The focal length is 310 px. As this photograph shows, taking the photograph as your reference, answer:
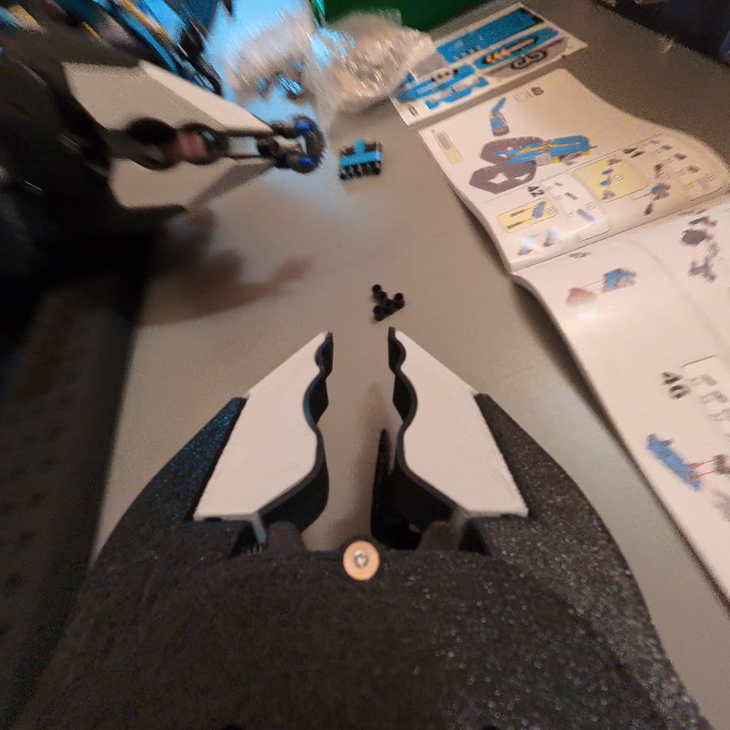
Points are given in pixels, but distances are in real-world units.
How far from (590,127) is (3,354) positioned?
531 mm

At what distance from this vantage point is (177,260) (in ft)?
0.971

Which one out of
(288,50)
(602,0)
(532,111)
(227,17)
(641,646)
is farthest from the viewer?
(227,17)

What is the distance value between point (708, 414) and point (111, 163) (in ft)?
1.115

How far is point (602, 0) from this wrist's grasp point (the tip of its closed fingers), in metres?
0.417

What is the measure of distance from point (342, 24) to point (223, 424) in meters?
0.440

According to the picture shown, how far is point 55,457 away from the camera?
0.200 metres

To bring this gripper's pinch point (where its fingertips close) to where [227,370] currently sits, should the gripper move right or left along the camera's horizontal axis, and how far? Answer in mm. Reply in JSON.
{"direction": "left", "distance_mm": 99}

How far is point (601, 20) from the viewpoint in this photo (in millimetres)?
282

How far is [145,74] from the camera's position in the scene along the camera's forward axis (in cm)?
14.9

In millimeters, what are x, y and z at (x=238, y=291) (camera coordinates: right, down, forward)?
(-106, -61, 255)

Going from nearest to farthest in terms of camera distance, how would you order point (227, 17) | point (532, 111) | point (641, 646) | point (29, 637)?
point (641, 646)
point (29, 637)
point (532, 111)
point (227, 17)

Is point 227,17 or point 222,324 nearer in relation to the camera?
point 222,324

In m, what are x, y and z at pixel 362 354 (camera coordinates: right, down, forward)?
(-0.002, -0.007, 0.199)

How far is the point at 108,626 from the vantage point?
0.156ft

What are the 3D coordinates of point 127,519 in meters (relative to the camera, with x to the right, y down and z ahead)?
(-0.048, 0.031, 0.061)

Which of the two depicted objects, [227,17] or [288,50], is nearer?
[288,50]

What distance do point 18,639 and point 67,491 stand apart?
0.070 meters

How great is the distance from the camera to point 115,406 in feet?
0.750

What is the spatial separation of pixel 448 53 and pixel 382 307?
33.4 cm

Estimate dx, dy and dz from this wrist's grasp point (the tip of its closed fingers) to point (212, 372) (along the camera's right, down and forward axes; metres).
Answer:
(-0.111, 0.021, 0.072)

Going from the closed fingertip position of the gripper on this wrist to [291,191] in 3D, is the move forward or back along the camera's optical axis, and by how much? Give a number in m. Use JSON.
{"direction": "forward", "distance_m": 0.145}

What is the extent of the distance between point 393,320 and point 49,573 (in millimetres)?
245

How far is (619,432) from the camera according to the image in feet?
0.465

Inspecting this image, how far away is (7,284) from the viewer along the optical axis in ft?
0.909

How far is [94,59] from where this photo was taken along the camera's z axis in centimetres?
14.8

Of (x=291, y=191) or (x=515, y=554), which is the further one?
(x=291, y=191)
